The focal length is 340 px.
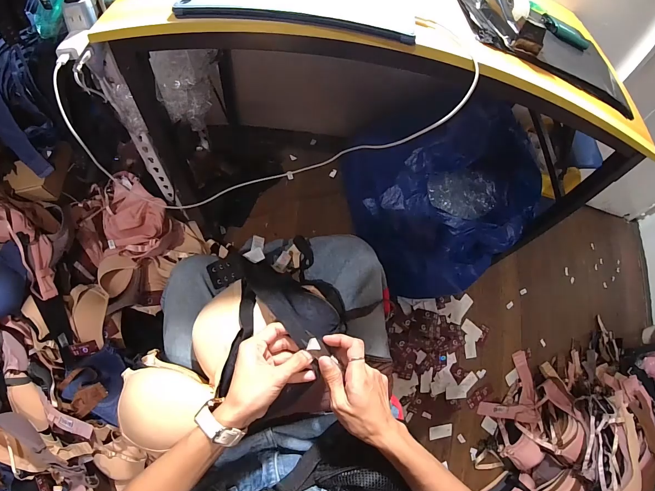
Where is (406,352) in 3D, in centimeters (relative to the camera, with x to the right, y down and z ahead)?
(20.9, 27.3, 82.7)

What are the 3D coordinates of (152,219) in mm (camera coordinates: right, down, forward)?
(-417, -66, 733)

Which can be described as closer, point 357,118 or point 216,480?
point 216,480

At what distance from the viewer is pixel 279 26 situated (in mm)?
271

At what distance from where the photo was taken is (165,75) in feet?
1.297

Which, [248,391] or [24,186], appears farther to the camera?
[24,186]

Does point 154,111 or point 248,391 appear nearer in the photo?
point 248,391

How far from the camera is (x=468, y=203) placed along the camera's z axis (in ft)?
2.738

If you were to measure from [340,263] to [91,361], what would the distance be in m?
0.593

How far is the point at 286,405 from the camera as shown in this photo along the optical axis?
40.4 cm

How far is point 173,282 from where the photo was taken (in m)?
0.515

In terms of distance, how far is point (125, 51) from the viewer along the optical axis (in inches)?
11.43

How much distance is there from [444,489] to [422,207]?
1.444 ft

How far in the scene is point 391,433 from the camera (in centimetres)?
32.7

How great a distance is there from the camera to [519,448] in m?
0.705

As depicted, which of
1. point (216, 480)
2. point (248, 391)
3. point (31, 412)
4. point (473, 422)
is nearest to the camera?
point (248, 391)

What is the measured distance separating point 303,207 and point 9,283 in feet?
2.619

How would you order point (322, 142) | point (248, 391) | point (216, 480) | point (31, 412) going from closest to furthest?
point (248, 391) < point (216, 480) < point (31, 412) < point (322, 142)

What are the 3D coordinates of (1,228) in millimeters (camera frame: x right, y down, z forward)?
(-686, -44, 465)

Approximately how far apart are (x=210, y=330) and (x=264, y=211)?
57.5 cm

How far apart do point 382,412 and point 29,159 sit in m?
0.742

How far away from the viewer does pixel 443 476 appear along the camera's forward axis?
301 mm

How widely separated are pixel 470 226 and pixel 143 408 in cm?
60.9
